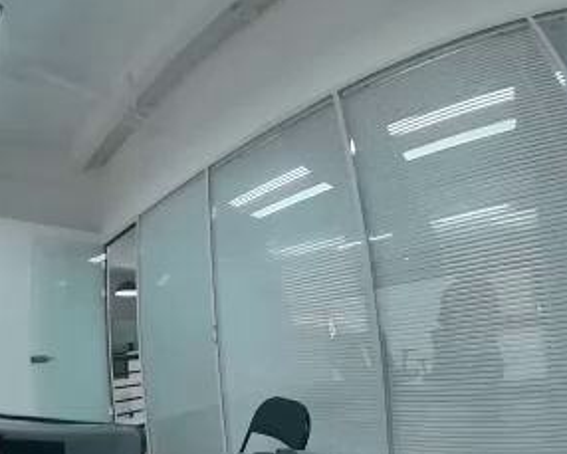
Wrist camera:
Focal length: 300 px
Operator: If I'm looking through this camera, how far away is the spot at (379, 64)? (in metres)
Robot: Approx. 1.67 m.
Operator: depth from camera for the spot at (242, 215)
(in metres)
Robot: Approx. 2.04 m.
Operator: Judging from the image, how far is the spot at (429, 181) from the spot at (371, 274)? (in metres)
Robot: Approx. 0.52 m.
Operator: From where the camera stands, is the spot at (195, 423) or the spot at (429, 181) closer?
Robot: The spot at (429, 181).
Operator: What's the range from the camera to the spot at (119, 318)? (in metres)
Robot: Approx. 3.09 m.
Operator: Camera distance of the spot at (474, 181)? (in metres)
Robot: Approx. 1.24 m.
